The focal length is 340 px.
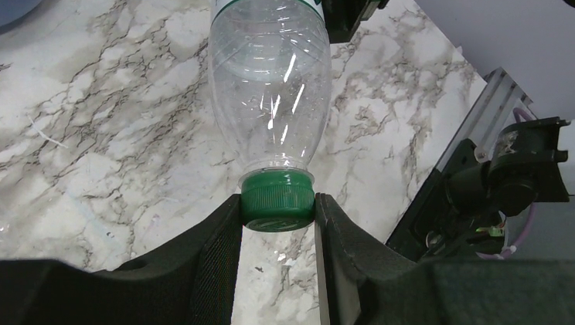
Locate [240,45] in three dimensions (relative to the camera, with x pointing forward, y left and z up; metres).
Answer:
(0.143, 0.020, 0.050)

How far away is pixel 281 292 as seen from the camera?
32.3 cm

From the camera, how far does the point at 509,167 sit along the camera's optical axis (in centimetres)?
34.1

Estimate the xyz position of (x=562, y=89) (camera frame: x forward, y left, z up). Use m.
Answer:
(0.565, -0.478, 0.127)

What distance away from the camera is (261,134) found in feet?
0.448

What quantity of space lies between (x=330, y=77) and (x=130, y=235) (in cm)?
22.6

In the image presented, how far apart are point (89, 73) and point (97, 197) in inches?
4.72

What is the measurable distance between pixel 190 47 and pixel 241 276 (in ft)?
0.815

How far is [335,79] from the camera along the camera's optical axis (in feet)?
1.444

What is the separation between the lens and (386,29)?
1.703 feet

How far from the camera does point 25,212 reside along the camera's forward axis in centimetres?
26.3

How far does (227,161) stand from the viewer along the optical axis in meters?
0.344

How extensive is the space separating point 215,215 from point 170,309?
5.6 centimetres

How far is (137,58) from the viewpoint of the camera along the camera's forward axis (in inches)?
13.41

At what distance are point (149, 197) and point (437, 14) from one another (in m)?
0.592

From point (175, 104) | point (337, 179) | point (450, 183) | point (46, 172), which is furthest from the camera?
point (450, 183)

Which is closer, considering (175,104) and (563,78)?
(175,104)

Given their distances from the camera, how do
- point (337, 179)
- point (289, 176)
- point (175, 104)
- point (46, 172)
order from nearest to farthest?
point (289, 176)
point (46, 172)
point (175, 104)
point (337, 179)

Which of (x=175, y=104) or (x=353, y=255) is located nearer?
(x=353, y=255)

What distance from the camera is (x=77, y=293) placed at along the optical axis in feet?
0.129

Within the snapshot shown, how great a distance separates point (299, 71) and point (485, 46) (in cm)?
60.6

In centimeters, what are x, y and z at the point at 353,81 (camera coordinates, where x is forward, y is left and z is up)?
(45.3, -9.0, 11.1)
